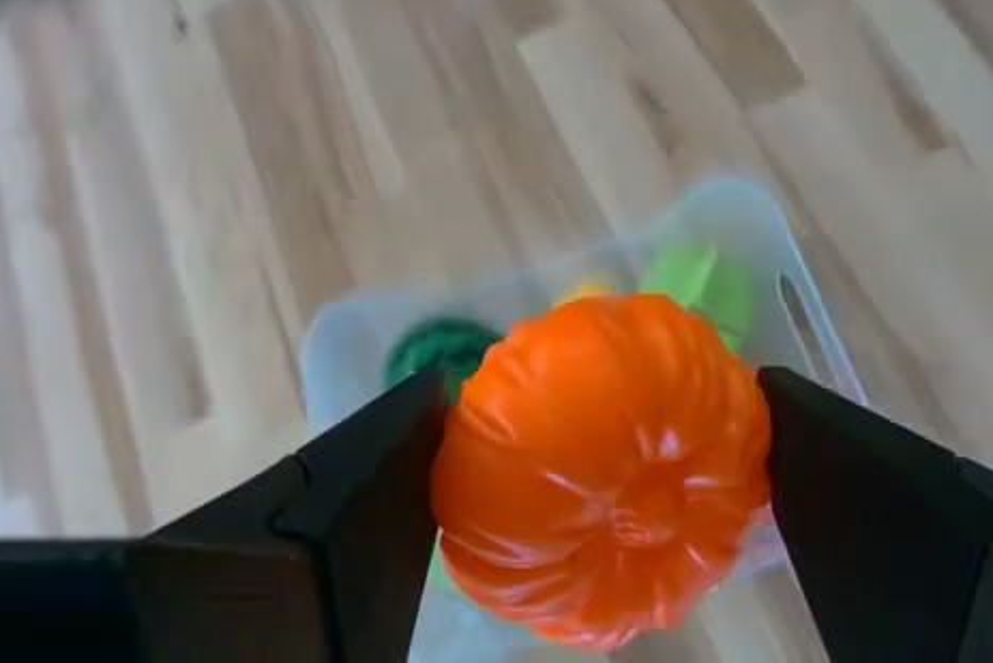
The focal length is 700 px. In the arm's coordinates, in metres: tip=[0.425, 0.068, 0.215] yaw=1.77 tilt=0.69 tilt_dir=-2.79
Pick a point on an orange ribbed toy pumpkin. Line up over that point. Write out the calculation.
Orange ribbed toy pumpkin: at (599, 468)
Spot straight below the gripper: (615, 403)
Offset right in the picture ~ -0.001 m
Offset up in the picture ~ -0.012 m
Picture right, in the arm's axes = (cos(yaw), sin(yaw)) = (cos(1.77), sin(1.77)) = (-0.198, 0.980)
Picture up, in the arm's axes = (-sin(yaw), cos(yaw)) = (-0.980, -0.198)
Move = offset right * picture right + offset up * picture up = -0.001 * (-0.198, 0.980) + (-0.012) * (-0.980, -0.198) = (0.012, 0.001) m
New position = tip + move = (0.425, 0.068) + (0.012, 0.001) = (0.437, 0.069) m
Length of the move = sqrt(0.012**2 + 0.001**2) = 0.012 m
Lined up already (within 0.02 m)? 0.012 < 0.02, so yes
